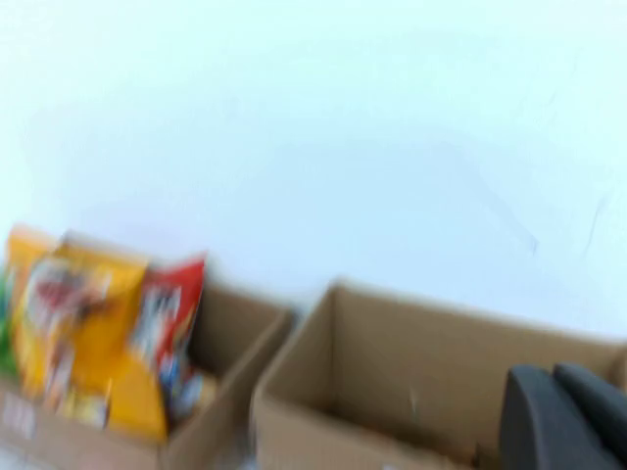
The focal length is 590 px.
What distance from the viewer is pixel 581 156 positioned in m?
0.453

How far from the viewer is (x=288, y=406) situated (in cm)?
52.8

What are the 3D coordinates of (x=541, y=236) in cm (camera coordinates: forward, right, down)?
(49.8, 19.1, -0.9)

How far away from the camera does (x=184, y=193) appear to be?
645 mm

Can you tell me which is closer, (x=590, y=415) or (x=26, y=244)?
(x=590, y=415)

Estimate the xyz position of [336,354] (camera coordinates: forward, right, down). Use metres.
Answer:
(0.626, 0.026, 0.113)

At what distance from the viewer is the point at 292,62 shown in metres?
0.514

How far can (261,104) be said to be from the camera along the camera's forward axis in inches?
21.56

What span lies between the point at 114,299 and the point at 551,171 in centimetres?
39.7

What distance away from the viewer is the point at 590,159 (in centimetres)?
45.1

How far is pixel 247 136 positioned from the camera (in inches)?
22.49

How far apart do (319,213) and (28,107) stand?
0.366 m

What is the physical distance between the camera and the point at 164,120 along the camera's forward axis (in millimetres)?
607

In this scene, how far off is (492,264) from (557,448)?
46.4cm

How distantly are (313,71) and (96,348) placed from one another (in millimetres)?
314

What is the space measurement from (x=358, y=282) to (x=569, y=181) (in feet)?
0.738

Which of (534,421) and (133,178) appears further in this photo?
(133,178)

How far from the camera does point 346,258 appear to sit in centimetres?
59.7

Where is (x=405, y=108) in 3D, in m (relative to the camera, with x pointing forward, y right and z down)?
(0.491, 0.077, -0.115)

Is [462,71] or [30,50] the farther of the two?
[30,50]

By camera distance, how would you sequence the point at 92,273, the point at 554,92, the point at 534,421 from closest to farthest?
1. the point at 534,421
2. the point at 554,92
3. the point at 92,273

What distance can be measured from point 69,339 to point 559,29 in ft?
1.532

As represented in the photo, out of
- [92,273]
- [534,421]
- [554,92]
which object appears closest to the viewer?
[534,421]
